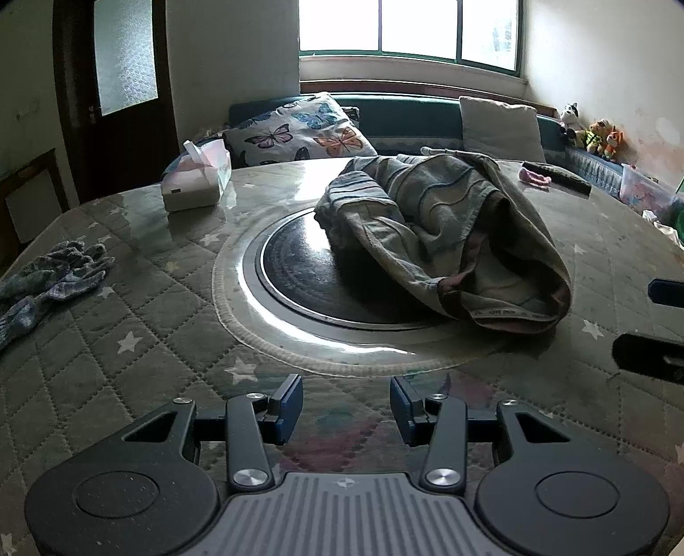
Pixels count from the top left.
Input: Find the depth of the butterfly pillow near x=301, y=132.
(1) 149 centimeters (2) 297 centimeters
Output: (1)
Input: How much more distant than the crumpled striped garment near x=439, y=230 is pixel x=404, y=21?
(1) 312 centimeters (2) 185 centimeters (3) 110 centimeters (4) 65 centimeters
Output: (2)
Input: Need the closer of the tissue box near x=197, y=183 and the dark inset disc near x=310, y=275 to the camera.
(1) the tissue box (2) the dark inset disc
Output: (2)
Input: Distance of pixel x=288, y=266 from the lens?
(1) 31 centimeters (2) 21 centimeters (3) 45 centimeters
Output: (1)
Input: Tell me the distance from the viewpoint to pixel x=480, y=258.
(1) 58 centimeters (2) 27 centimeters
Output: (2)
